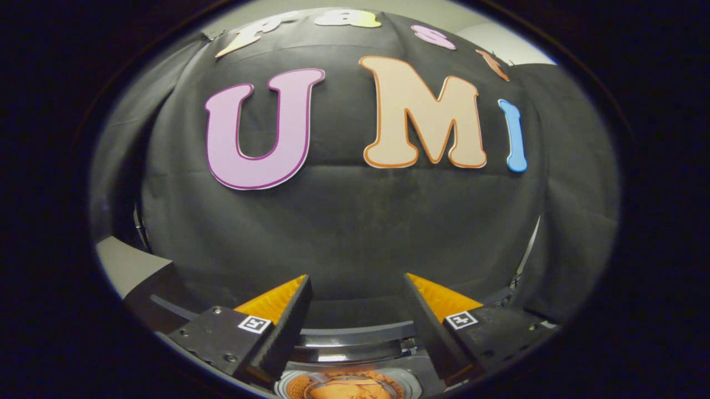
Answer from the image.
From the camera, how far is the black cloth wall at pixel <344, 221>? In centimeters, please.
35.7 cm.
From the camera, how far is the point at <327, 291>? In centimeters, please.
38.7 cm.
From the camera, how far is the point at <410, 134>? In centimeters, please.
32.3 cm.
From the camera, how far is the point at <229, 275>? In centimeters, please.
35.0 cm.
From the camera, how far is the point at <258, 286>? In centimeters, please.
36.4 cm.
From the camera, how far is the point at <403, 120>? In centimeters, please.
31.0 cm.
